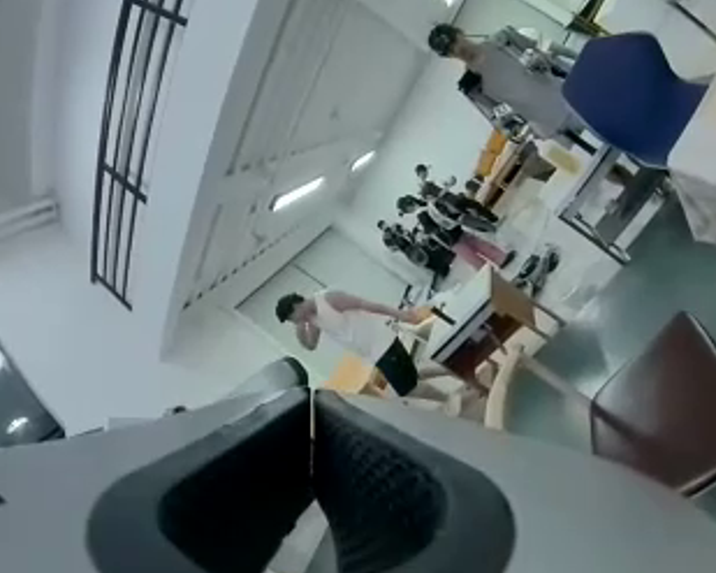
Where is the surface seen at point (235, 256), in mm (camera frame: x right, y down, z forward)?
(-1611, -369, 4409)

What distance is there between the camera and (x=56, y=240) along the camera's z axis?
11.406 ft

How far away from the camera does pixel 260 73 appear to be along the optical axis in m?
2.31

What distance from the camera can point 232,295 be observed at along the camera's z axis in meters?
4.59

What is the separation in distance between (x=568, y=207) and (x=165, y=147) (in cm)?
250.7

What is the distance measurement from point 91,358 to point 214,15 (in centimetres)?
342.9

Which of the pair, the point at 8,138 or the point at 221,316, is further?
the point at 221,316

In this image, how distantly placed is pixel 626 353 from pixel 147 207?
10.286 ft

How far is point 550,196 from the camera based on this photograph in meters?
1.70

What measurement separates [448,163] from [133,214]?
5.13m

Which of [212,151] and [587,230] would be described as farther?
[212,151]

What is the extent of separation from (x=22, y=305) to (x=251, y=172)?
9.699ft

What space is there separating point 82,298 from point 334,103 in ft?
12.61

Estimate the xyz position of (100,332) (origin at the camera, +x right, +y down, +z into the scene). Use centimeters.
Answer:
(-276.9, 60.5, 327.1)

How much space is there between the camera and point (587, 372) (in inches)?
57.49

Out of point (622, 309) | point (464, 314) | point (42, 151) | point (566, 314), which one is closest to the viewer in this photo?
point (622, 309)

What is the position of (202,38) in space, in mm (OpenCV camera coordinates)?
(-910, -1459, 1619)

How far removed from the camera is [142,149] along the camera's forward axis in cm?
240.0

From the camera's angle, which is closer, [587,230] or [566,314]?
[587,230]

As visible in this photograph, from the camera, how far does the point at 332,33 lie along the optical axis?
2699 millimetres

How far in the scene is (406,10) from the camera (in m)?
3.76

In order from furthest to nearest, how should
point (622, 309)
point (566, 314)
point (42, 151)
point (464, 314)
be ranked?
point (42, 151) > point (566, 314) > point (464, 314) > point (622, 309)

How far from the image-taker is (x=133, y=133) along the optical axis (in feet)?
7.70
